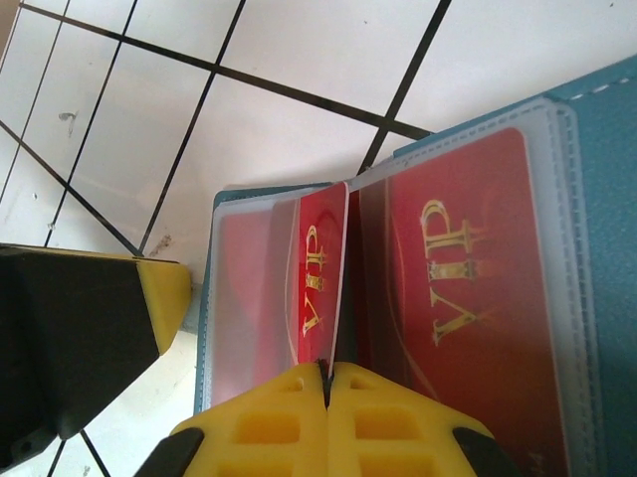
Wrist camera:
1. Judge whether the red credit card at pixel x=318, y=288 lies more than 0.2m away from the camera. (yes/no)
No
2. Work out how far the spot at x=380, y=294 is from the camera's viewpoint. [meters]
~0.116m
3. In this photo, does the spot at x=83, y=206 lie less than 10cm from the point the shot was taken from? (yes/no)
No
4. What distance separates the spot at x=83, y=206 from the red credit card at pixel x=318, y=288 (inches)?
~7.9in
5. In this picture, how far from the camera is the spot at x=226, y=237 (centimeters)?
~14.6cm
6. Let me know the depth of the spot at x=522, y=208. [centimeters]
~8.7cm
